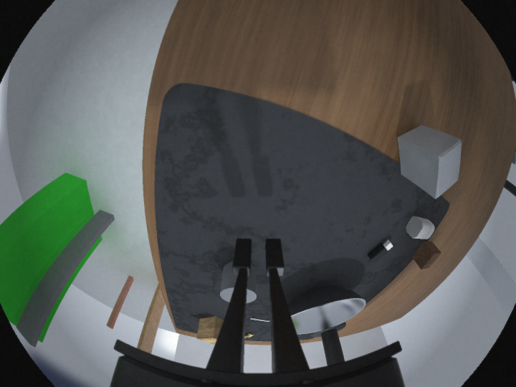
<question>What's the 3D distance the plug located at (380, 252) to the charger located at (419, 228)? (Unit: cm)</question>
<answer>approx 6.0 cm</answer>
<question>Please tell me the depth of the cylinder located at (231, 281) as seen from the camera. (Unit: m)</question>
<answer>I'd estimate 0.152 m.</answer>
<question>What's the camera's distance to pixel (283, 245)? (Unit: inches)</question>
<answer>6.5 in from the camera.</answer>
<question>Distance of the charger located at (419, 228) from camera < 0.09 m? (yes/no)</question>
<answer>No</answer>
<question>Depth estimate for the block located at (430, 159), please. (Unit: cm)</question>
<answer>8.0 cm from the camera.</answer>
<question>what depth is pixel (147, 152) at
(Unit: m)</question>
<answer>That's 0.117 m.</answer>
